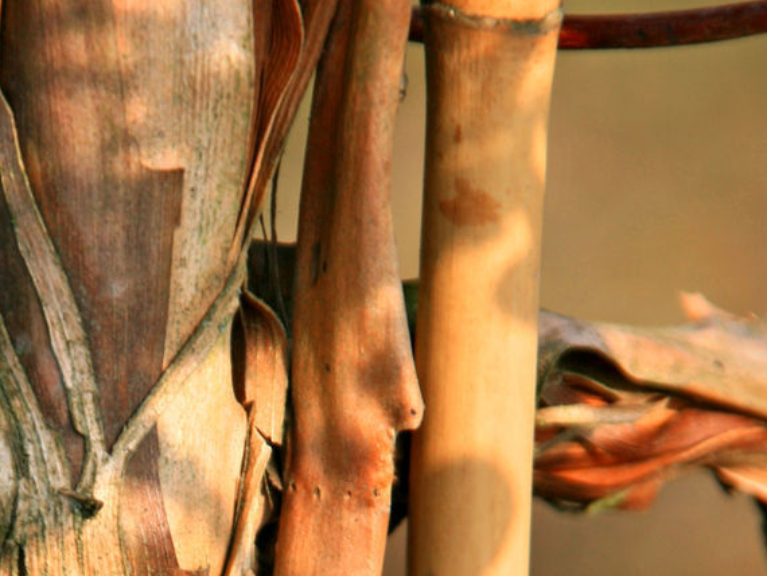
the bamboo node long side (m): 0.015
